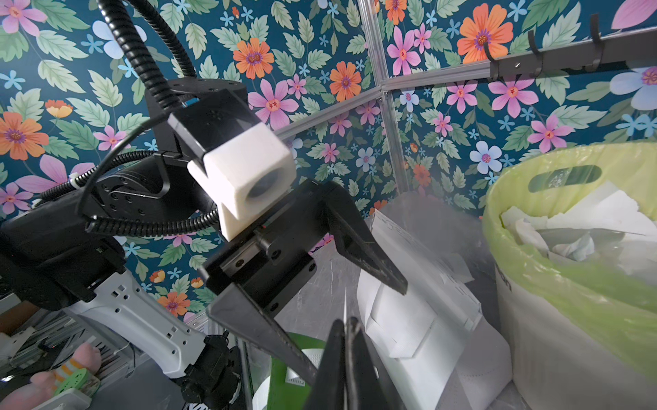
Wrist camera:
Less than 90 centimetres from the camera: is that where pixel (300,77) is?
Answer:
yes
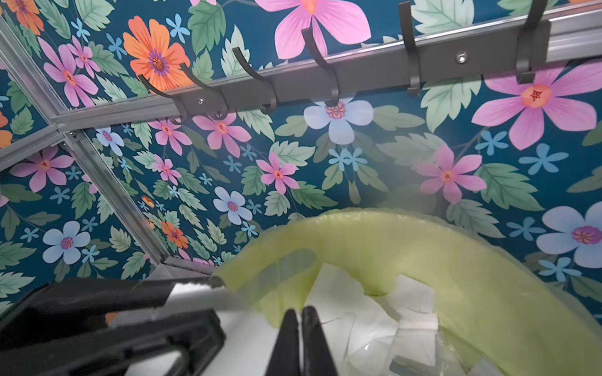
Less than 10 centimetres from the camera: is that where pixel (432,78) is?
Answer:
no
